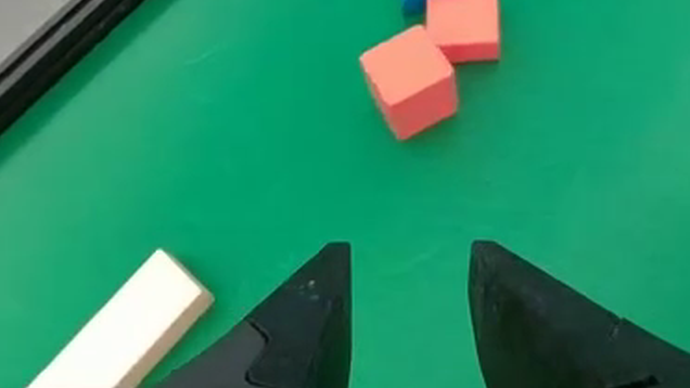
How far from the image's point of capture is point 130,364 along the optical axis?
239 mm

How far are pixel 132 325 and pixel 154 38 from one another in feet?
0.532

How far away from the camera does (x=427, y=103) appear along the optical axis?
25.0 cm

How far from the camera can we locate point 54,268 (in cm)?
28.3

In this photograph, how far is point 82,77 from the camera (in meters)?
0.329

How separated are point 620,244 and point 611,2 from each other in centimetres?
11.4

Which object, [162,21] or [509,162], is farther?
[162,21]

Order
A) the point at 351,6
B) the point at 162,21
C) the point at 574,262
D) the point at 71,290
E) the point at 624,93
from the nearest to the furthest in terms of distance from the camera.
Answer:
1. the point at 574,262
2. the point at 624,93
3. the point at 71,290
4. the point at 351,6
5. the point at 162,21

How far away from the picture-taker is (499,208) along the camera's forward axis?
24.3cm

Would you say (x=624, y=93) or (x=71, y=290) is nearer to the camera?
(x=624, y=93)

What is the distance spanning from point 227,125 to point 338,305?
223 millimetres

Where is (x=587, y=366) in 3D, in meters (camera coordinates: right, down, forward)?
(0.026, 0.018, 0.064)

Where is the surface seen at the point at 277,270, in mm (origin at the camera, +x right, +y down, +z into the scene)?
(-28, 32, 256)

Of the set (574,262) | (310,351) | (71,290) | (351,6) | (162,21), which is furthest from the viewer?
(162,21)

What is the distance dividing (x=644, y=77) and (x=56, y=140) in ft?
0.937

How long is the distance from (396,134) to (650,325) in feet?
0.405

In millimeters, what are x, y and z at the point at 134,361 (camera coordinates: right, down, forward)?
(-83, 66, 239)

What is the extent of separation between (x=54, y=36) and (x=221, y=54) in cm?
9.5

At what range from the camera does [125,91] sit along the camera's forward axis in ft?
1.039

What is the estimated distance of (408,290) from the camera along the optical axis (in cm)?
23.9

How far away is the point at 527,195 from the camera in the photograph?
24.2 cm

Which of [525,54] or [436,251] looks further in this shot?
[525,54]

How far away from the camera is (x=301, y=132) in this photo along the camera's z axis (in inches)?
11.03
